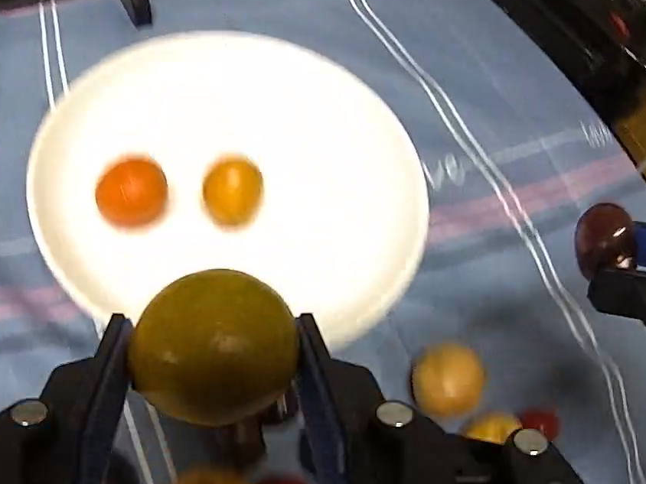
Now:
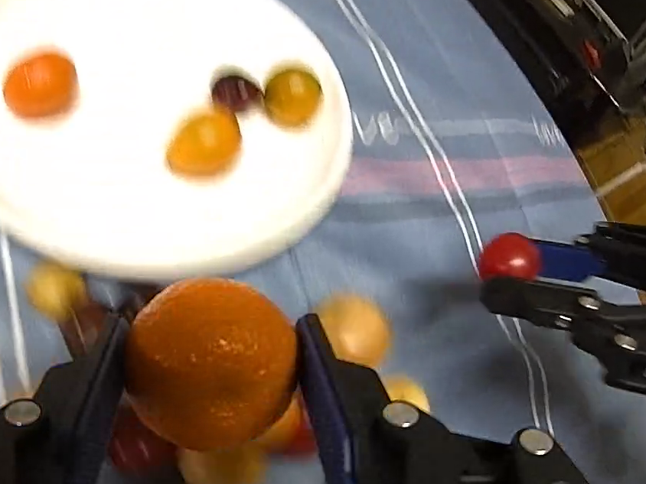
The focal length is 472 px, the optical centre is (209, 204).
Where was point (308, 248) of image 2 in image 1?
[404, 305]
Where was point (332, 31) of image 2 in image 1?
[386, 78]
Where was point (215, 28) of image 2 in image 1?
[279, 99]
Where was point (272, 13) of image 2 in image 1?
[331, 75]
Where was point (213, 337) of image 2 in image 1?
moved
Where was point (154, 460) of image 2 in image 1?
out of view
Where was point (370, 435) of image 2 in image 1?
on the gripper
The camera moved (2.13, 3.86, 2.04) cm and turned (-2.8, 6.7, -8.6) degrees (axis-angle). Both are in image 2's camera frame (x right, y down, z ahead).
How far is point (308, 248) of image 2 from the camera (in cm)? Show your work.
Same point in image 1: (404, 305)
Lens distortion: too large to triangulate
Estimated depth ≈ 26.4 cm
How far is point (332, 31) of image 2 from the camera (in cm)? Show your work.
Same point in image 1: (386, 78)
Lens distortion: too large to triangulate
Estimated depth ≈ 37.4 cm
